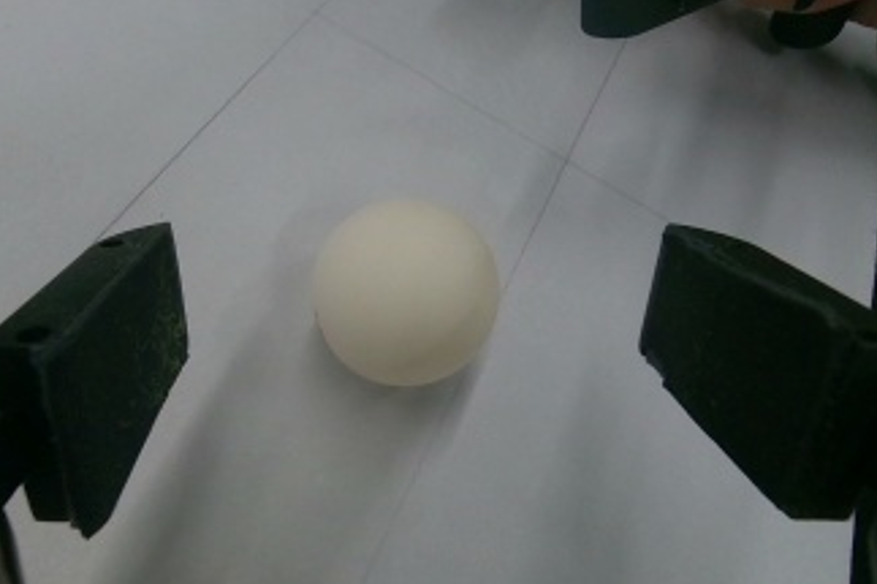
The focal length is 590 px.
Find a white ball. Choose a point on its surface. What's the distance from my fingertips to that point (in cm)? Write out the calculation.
Where the fingertips would meet: at (402, 284), depth: about 10.8 cm
White ball: at (408, 294), depth: about 11.0 cm
Forward = object depth - fingertip depth = 11.0 - 10.8 = 0.2 cm
Right of the fingertips: about 0.1 cm
Down from the fingertips: about 0.2 cm
Distance = sqrt(forward^2 + right^2 + down^2) = sqrt(0.2^2 + 0.1^2 + 0.2^2) = 0.3 cm
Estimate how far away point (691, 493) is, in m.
0.147
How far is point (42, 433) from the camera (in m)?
0.065
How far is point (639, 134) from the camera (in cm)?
19.9
